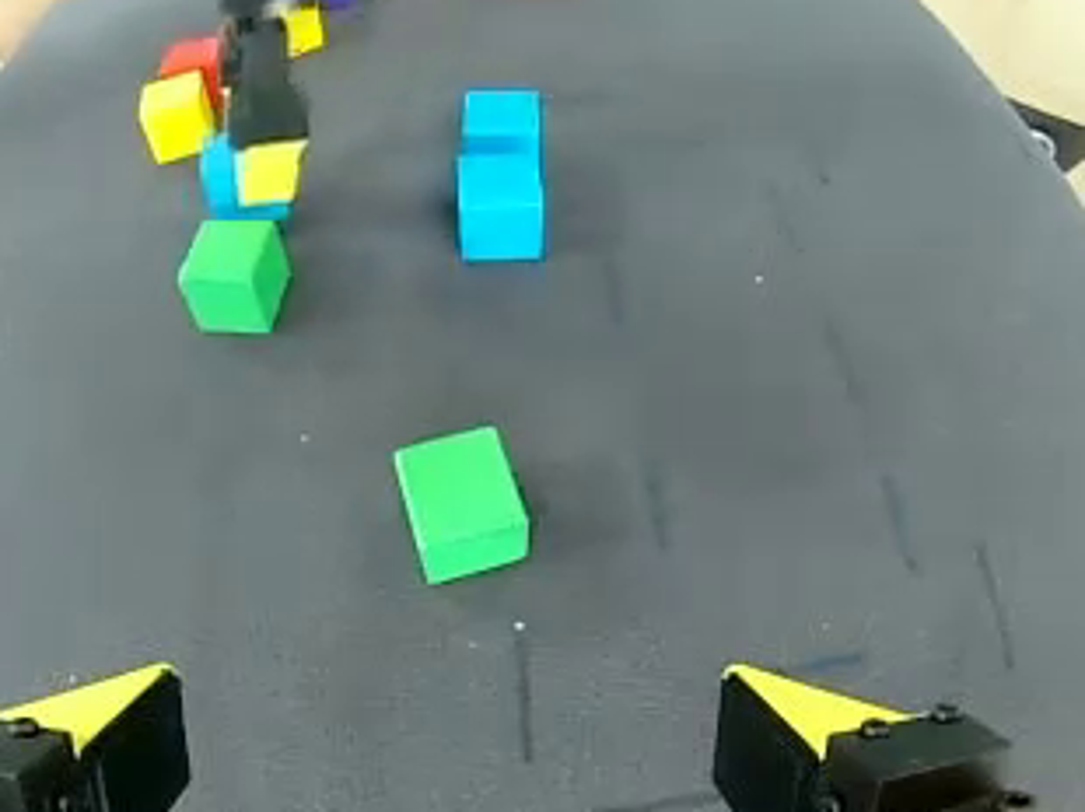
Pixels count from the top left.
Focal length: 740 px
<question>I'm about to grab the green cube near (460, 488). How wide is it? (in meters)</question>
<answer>About 0.029 m</answer>
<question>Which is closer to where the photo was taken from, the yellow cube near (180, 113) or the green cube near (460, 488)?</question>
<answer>The green cube</answer>
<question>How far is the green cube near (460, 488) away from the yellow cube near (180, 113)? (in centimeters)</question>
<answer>About 23.6 cm</answer>
